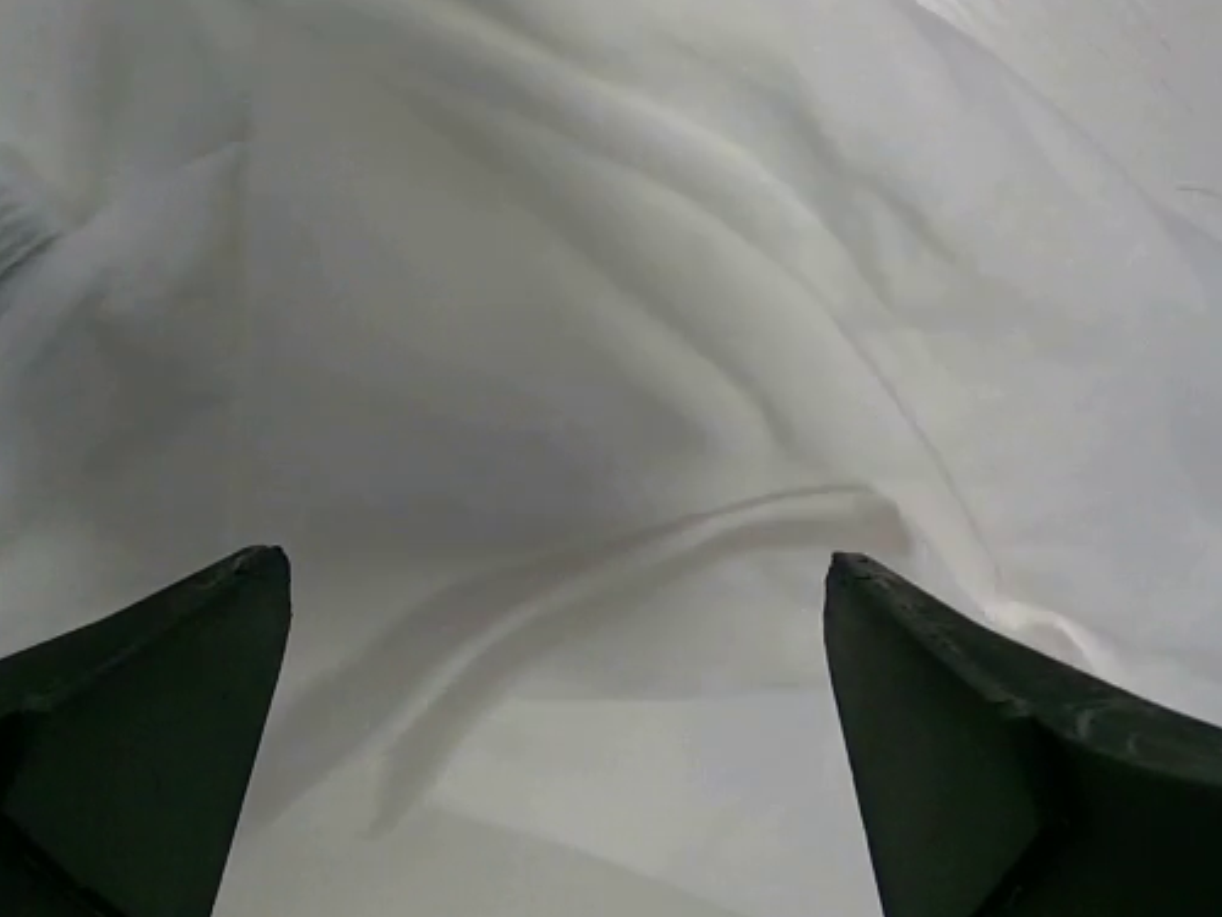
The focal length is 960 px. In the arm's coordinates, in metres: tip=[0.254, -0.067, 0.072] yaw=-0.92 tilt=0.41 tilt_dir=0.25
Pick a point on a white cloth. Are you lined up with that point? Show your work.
White cloth: pixel (563, 260)
Going straight down, the gripper lands at: (515, 409)
Gap right in the image ≈ 0.010 m
Gap up in the image ≈ 0.031 m
Image right, in the arm's axes = (cos(yaw), sin(yaw)) = (cos(-0.92), sin(-0.92)) = (0.606, -0.796)
Image up, in the arm's axes = (-sin(yaw), cos(yaw)) = (0.796, 0.606)
Move = gap right × image right + gap up × image up = 0.010 × (0.606, -0.796) + 0.031 × (0.796, 0.606) = (0.031, 0.011) m
New position = tip + move = (0.254, -0.067) + (0.031, 0.011) = (0.285, -0.056) m
Distance to move = √(0.031² + 0.011²) = 0.033 m
Lined up (within 0.02 m)? 0.033 ≥ 0.02, so no
